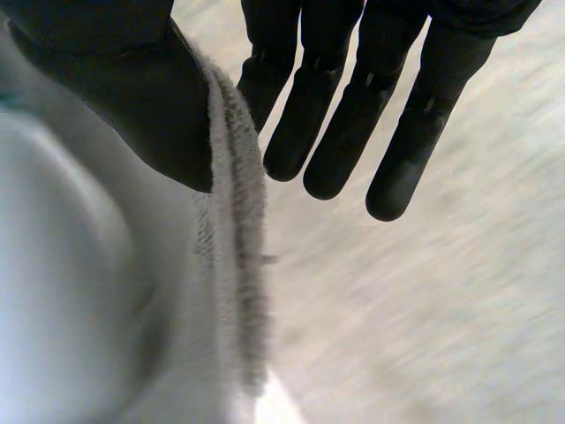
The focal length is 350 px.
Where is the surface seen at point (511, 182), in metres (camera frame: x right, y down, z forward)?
(0.333, -0.038, 0.495)

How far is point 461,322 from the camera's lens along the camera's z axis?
1.573 ft

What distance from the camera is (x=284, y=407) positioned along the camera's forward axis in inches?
20.40

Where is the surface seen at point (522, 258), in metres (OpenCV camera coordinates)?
(0.333, 0.068, 0.472)

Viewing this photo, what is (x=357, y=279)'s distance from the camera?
1.764ft

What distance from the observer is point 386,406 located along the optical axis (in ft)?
1.589

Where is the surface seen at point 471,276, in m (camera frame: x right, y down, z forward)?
(0.271, 0.096, 0.487)

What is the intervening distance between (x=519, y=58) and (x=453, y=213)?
255 millimetres

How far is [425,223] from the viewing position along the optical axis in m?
0.523

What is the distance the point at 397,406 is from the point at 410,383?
1.44 inches

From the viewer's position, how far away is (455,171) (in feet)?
1.713

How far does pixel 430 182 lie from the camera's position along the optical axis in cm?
53.2

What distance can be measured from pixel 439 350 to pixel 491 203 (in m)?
0.221

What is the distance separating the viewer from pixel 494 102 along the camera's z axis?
52.0cm

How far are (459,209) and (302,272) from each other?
0.842 feet

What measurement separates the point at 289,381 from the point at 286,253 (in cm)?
19.8

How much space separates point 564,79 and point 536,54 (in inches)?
2.17

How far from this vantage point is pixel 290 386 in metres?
0.531
